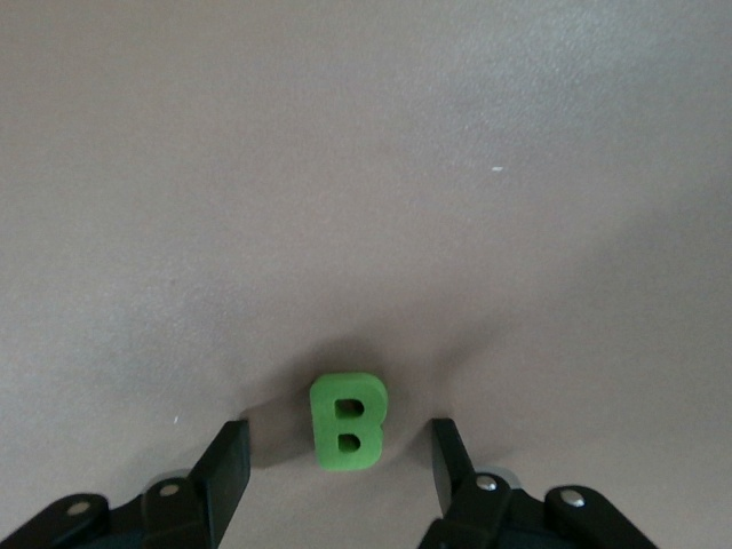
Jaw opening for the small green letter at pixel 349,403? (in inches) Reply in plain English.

0.9 inches

